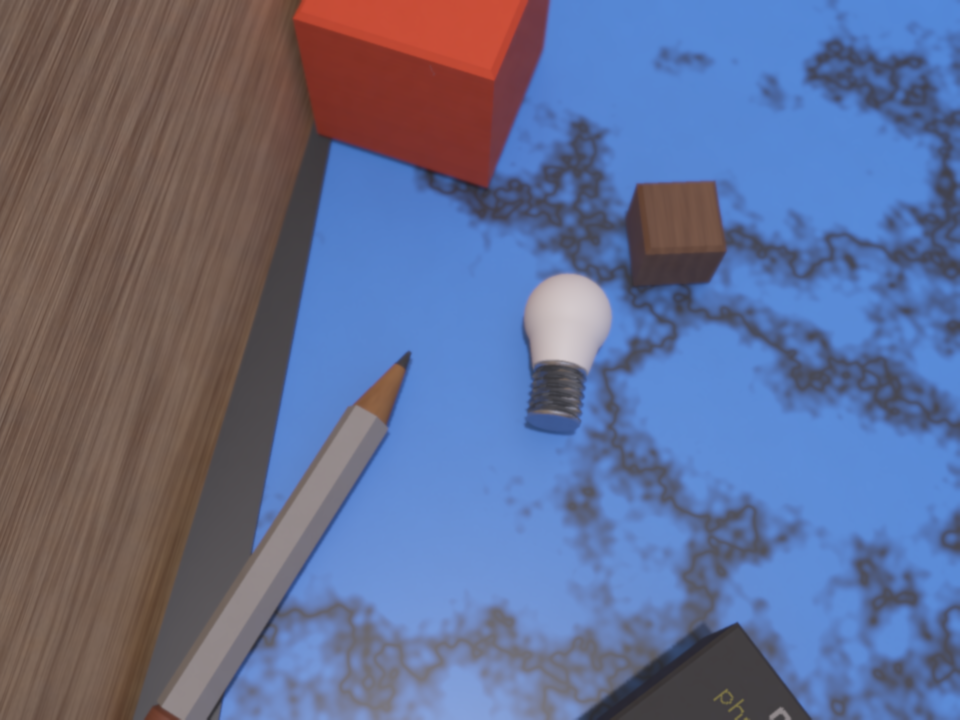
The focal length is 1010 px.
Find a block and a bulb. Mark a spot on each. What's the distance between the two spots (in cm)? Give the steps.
Block: at (675, 232), depth ≈ 22.1 cm
Bulb: at (563, 347), depth ≈ 21.2 cm
Offset in the image plane ≈ 3.6 cm
Depth offset = 22.1 - 21.2 = 0.9 cm
Straight-line distance = √(offset in the image plane² + depth offset²) = √(3.6² + 0.9²) = 3.7 cm
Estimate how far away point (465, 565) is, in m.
0.211
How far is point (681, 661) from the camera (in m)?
0.186
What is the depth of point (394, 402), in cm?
21.7
